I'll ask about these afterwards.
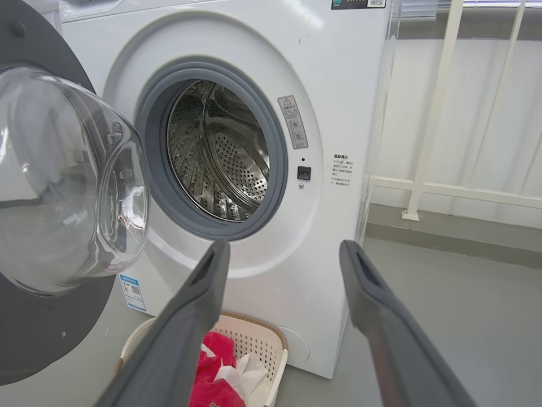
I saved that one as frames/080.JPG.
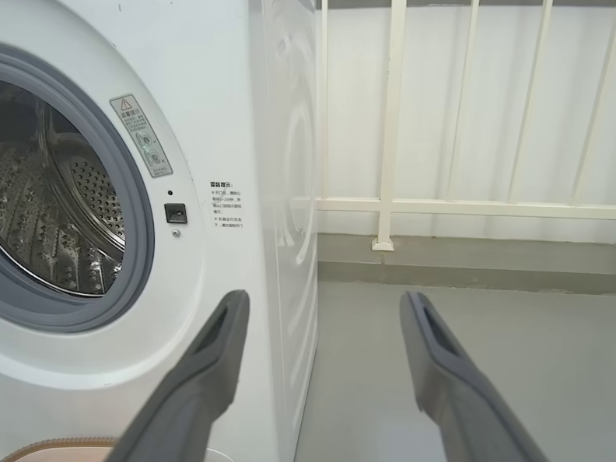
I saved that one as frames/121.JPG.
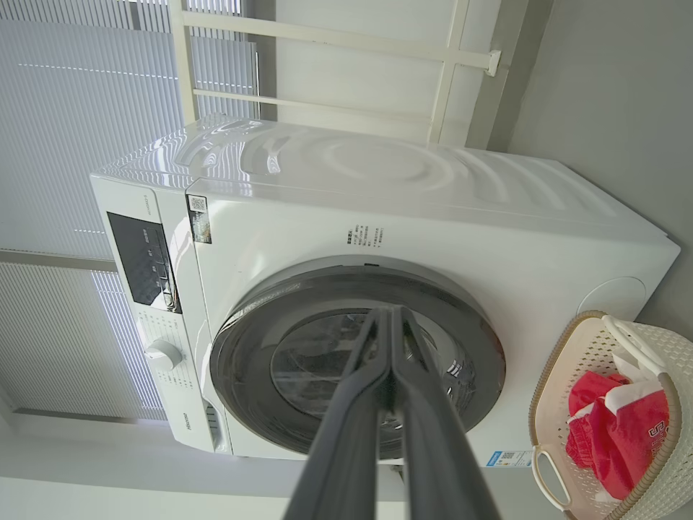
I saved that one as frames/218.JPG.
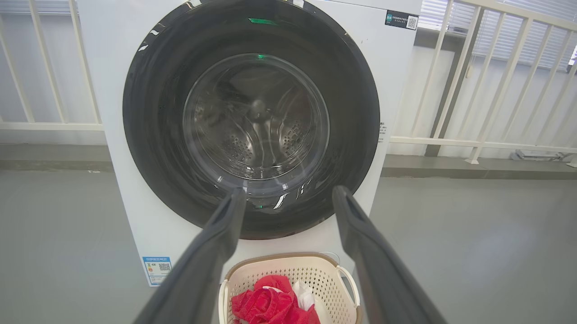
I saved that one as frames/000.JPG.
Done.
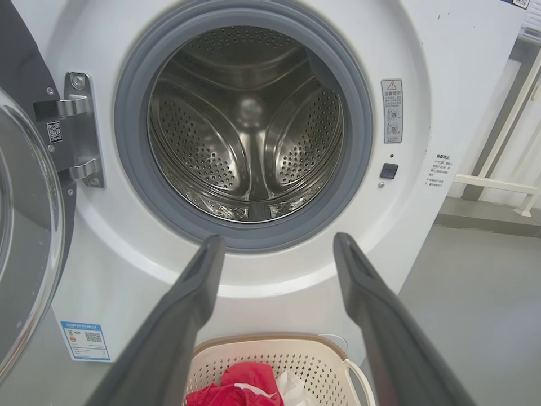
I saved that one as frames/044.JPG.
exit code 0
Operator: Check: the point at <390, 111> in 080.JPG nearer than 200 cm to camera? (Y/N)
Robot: Y
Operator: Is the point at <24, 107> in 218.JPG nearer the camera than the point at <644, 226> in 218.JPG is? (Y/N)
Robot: N
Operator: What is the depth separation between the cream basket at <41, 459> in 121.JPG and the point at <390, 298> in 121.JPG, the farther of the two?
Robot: Roughly 66.2 cm.
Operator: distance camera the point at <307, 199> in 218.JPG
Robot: Estimated at 50.4 cm.
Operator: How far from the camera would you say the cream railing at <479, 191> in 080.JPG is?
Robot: 116.2 cm or so.
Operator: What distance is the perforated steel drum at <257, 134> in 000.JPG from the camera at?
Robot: It's 50.3 cm away.
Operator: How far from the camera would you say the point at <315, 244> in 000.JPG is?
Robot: The point at <315, 244> in 000.JPG sits about 60.4 cm away.
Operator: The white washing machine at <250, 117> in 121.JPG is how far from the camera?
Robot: 35.5 cm or so.
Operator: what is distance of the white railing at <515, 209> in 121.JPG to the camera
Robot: About 124.9 cm from the camera.
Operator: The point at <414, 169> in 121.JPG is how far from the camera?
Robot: 135.2 cm.
